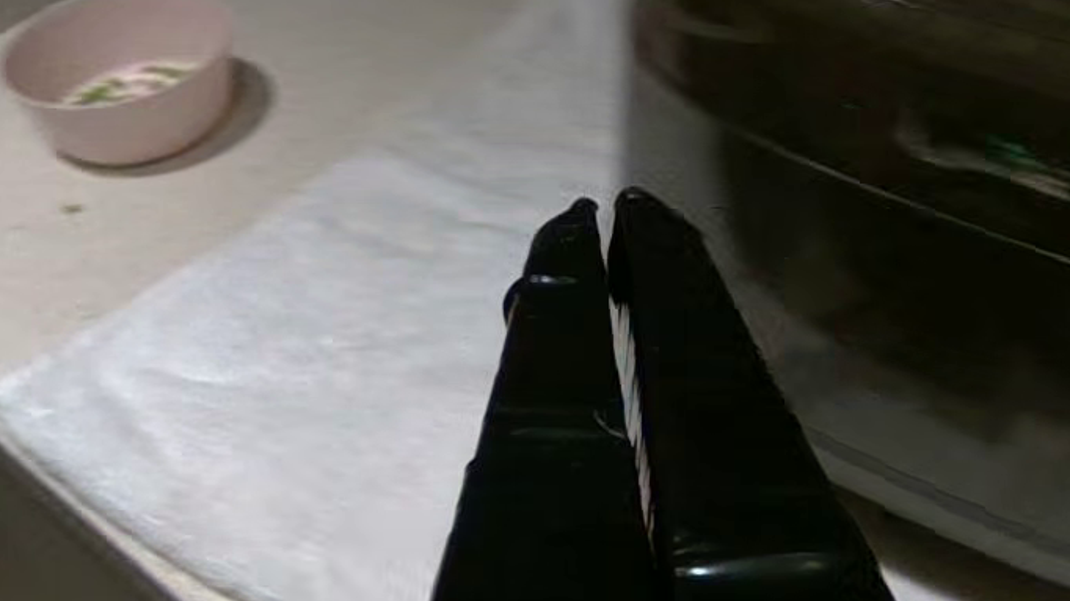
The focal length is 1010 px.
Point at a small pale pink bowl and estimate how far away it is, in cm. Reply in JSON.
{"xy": [126, 25], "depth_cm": 59.4}
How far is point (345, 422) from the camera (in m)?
0.393
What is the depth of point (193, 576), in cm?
35.6
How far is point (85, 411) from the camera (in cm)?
40.2
